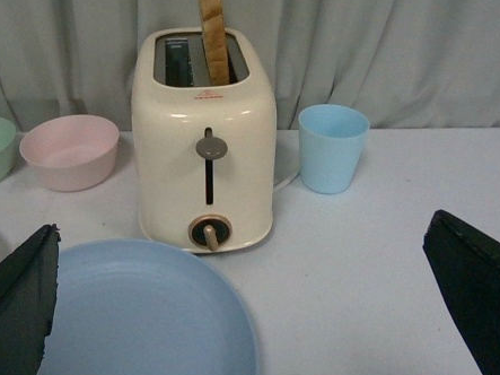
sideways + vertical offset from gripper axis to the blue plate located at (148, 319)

Left by 0.041 m and down by 0.254 m.

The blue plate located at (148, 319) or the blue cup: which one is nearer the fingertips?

The blue plate.

